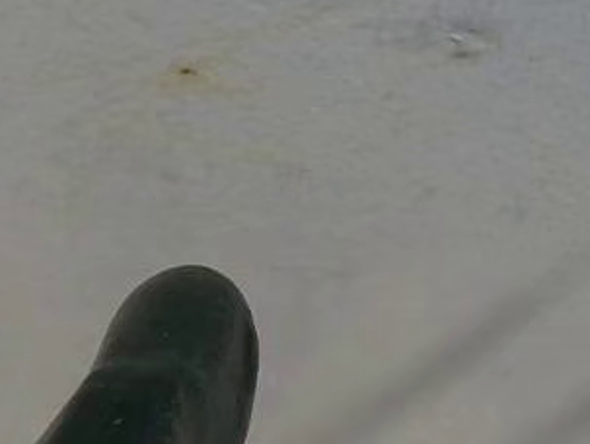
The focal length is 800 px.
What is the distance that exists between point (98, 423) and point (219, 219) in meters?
0.23

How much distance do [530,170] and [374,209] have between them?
2.26 inches

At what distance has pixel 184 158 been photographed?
0.28 metres

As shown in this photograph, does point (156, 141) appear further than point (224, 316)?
Yes

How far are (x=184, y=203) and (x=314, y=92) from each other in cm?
6.8

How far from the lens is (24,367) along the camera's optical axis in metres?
0.37

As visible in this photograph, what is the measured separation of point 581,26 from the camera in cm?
22.8

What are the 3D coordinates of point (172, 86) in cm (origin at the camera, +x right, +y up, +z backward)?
(-3.7, 4.1, -25.6)

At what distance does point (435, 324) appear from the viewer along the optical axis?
33.1 cm

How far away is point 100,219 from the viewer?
0.985ft

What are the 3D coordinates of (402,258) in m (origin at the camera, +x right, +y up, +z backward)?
(0.042, -0.014, -0.304)

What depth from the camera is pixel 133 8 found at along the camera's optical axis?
23.9 centimetres

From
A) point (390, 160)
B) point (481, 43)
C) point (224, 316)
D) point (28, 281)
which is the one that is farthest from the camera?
point (28, 281)

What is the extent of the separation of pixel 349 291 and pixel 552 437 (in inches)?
6.22

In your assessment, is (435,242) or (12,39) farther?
(435,242)

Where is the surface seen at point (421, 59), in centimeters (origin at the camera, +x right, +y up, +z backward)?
(3.9, 4.9, -24.1)

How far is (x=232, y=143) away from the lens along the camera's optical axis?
27.0 centimetres

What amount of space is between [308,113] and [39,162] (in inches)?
3.70

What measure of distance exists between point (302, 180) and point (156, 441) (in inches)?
8.50

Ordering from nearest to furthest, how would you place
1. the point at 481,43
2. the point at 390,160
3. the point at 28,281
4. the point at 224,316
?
1. the point at 224,316
2. the point at 481,43
3. the point at 390,160
4. the point at 28,281

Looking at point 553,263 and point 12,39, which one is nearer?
point 12,39

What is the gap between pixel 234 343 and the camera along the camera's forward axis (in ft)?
0.31

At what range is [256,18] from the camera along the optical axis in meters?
0.24
